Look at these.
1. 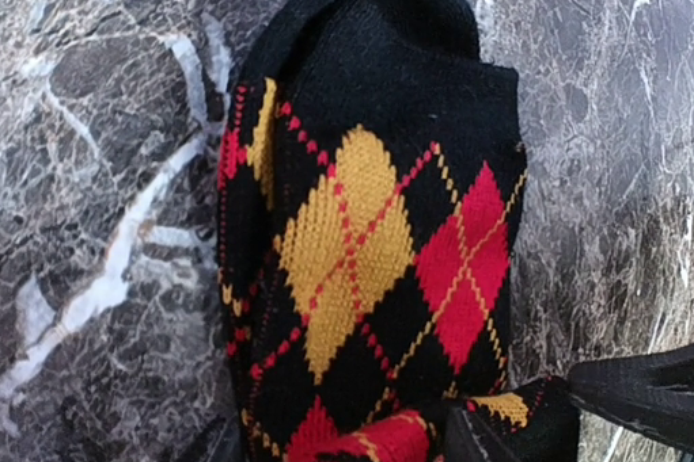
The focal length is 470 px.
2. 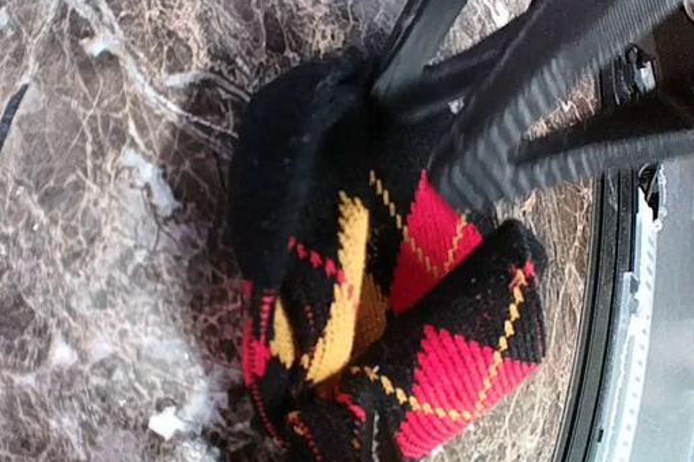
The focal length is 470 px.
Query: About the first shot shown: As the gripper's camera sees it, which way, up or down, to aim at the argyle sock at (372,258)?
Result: up
